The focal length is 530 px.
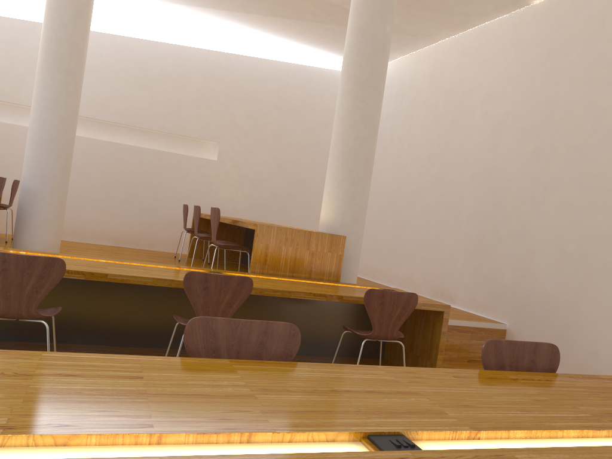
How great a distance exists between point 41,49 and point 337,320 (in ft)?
12.5

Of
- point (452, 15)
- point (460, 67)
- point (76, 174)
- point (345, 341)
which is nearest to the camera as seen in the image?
point (345, 341)

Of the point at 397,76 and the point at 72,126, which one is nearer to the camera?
the point at 72,126

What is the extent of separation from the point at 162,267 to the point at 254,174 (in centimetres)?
426

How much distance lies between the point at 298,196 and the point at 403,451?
7045 millimetres

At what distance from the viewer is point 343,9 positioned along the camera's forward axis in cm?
618

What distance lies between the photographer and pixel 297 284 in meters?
3.75

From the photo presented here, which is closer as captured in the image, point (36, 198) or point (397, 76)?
point (36, 198)

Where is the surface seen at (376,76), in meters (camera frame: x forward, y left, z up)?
(4.82, -0.64, 1.39)

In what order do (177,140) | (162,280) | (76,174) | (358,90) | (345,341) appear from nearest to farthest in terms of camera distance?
(162,280), (345,341), (358,90), (76,174), (177,140)

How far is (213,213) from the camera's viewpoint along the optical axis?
4547mm

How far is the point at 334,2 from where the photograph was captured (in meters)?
6.03

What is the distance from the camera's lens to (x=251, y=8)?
6563 millimetres

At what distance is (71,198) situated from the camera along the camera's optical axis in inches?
273

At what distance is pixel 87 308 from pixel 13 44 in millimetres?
4644

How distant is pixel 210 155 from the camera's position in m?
7.76

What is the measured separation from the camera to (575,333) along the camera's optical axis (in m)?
4.26

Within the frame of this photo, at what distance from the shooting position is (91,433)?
0.95m

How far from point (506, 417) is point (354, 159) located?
359cm

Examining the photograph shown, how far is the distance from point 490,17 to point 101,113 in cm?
492

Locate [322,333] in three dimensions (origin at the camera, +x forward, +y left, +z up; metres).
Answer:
(4.25, -0.13, -0.83)

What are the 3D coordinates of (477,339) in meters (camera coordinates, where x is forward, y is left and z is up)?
(4.84, -1.56, -1.00)
